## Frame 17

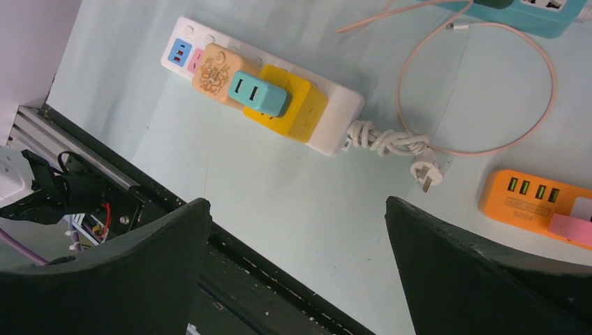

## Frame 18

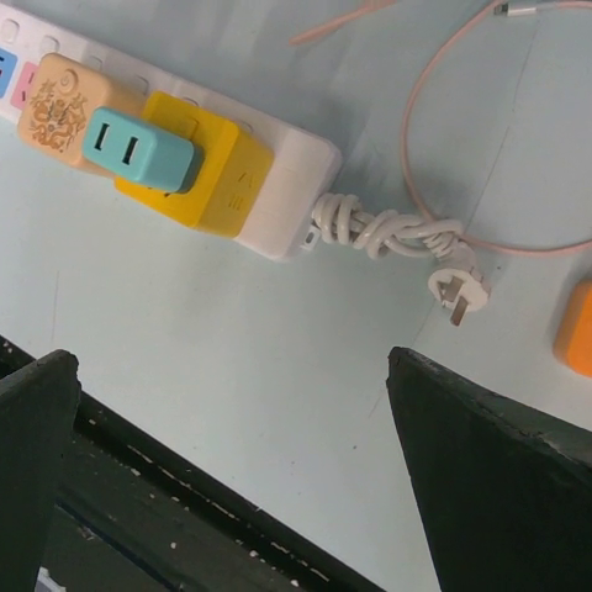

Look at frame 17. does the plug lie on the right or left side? right
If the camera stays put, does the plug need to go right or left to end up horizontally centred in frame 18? left
